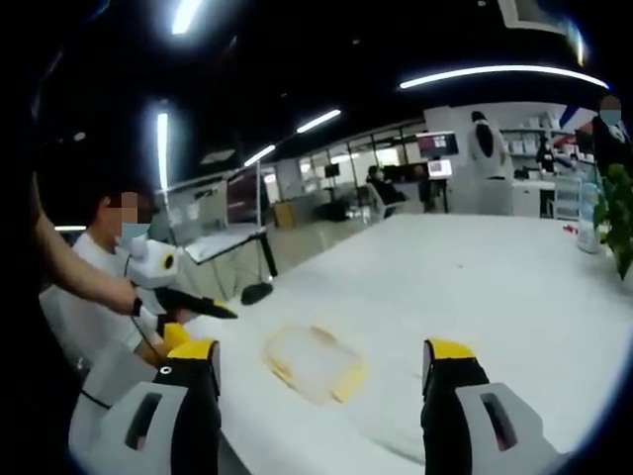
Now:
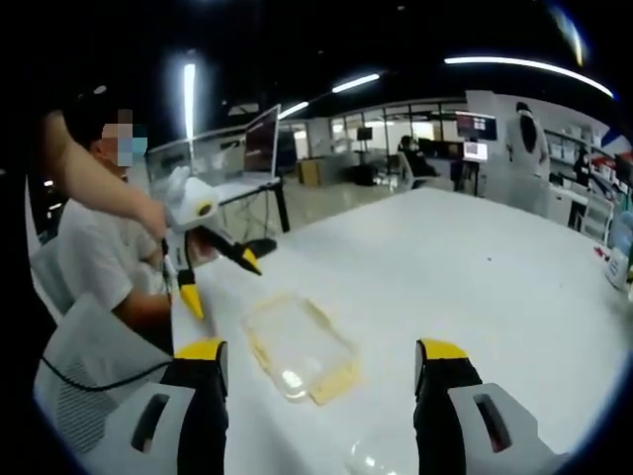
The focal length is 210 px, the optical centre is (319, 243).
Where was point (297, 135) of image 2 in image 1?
[267, 179]
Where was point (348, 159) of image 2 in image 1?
[319, 198]
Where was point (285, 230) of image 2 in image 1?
[273, 274]
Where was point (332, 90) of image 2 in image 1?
[297, 131]
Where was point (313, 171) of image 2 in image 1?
[286, 214]
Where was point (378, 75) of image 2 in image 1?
[339, 111]
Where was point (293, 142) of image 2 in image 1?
[264, 187]
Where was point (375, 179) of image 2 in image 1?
[347, 213]
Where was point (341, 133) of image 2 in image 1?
[309, 172]
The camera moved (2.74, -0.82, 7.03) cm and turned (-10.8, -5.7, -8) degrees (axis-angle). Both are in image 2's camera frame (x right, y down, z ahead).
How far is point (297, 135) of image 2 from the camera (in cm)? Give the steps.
Same point in image 1: (267, 179)
Lens distortion: too large to triangulate
Depth ≈ 514.1 cm
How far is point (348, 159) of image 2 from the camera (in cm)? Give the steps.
Same point in image 1: (319, 198)
Lens distortion: small
With the camera's turn undone = (319, 198) rotated by (10.8, 5.7, 8) degrees = (350, 156)
Parallax in y = 156 − 159 = -3 px, too small to triangulate
Depth ≈ 485.1 cm
